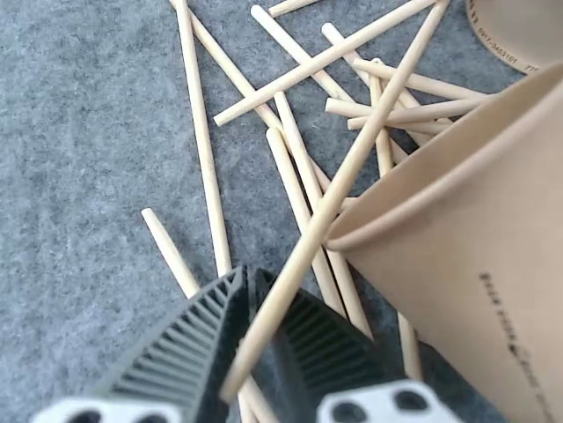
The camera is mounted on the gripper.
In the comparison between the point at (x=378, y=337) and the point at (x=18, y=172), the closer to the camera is the point at (x=378, y=337).
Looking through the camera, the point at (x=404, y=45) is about 6.9 inches away.
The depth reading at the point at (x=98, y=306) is 6.1 inches.
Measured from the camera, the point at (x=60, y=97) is 7.1 inches away.
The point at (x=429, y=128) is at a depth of 6.2 inches.
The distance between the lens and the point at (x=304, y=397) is 2.9 inches.
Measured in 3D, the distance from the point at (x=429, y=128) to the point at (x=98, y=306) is 5.8 inches.
